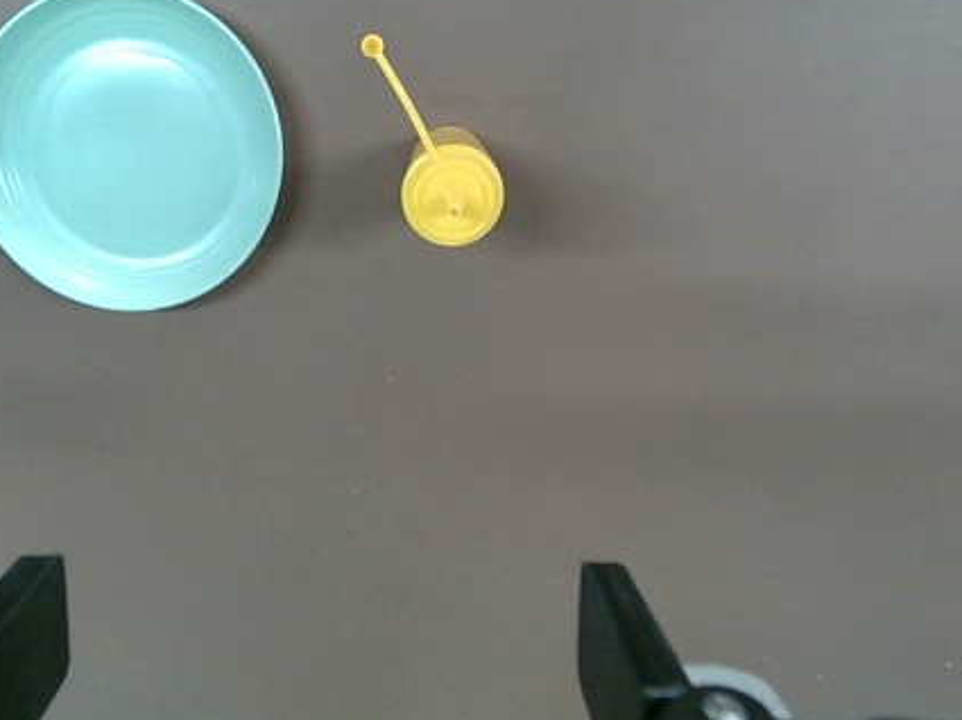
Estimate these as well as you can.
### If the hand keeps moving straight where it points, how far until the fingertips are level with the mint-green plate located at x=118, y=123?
39.9 centimeters

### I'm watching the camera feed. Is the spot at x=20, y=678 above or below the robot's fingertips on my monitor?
below

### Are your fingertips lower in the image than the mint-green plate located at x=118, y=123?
yes

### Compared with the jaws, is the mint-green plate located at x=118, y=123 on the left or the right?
left

